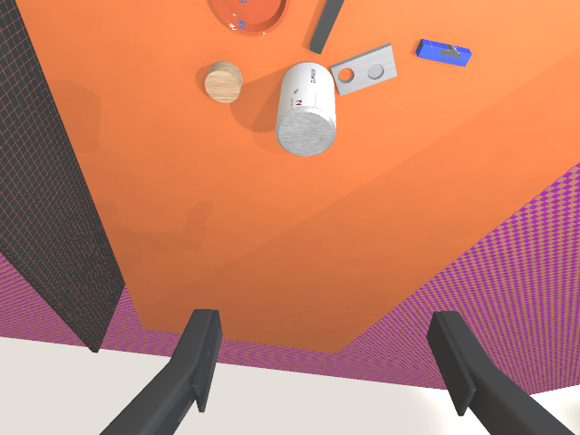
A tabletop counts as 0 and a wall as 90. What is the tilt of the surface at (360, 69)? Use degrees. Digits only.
0
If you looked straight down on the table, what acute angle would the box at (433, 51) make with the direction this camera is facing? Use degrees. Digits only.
83
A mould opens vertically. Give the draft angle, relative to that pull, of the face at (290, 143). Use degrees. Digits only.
90
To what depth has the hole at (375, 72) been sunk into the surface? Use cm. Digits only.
0.6
